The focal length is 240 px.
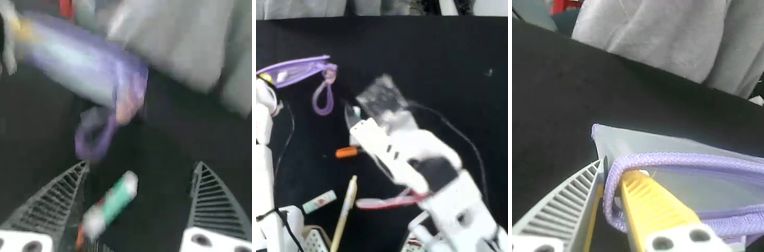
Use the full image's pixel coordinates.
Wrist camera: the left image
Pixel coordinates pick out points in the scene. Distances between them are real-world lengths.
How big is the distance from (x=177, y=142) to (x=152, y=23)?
256 millimetres

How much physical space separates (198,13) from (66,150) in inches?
13.54

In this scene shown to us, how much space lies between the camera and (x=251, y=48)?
0.54 metres

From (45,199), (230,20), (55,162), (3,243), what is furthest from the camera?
(230,20)

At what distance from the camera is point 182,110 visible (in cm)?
41.1

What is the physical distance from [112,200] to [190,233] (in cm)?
21.7

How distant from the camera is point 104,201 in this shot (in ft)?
0.92

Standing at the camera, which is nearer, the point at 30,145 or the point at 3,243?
the point at 3,243

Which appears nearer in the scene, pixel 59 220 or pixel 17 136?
pixel 59 220

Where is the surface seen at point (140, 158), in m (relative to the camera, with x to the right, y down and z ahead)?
(0.021, 0.047, 0.341)

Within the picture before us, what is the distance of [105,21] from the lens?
0.56 metres

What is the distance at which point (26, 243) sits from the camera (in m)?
0.07

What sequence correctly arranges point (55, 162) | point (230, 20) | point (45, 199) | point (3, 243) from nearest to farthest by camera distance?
point (3, 243) → point (45, 199) → point (55, 162) → point (230, 20)

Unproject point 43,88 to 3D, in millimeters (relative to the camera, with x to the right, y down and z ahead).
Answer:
(-138, -63, 393)

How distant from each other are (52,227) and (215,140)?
34.2 cm

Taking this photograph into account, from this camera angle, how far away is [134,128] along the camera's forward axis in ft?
1.22

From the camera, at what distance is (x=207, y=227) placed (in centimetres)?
8.3

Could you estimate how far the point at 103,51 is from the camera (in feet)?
0.70

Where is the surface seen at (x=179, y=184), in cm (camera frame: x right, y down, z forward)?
(7.2, 7.9, 32.7)

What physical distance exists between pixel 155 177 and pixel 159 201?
1.27 inches

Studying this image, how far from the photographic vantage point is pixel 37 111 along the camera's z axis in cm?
36.3

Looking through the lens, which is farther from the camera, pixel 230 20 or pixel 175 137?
pixel 230 20

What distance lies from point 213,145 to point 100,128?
6.95 inches
